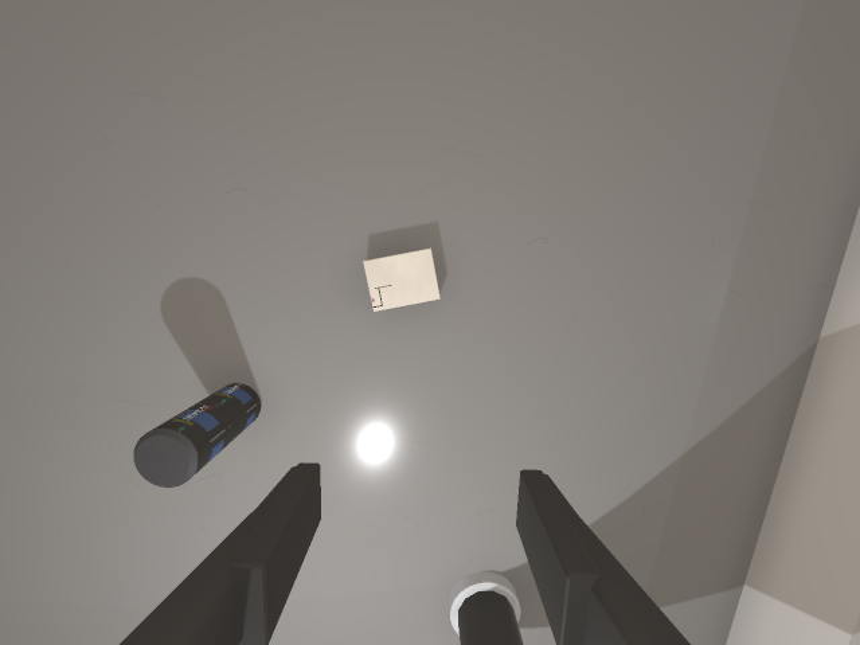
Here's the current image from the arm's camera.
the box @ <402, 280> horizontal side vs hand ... Left
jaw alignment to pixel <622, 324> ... Right 23.4 cm, up 0.1 cm
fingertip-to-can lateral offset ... Left 19.7 cm
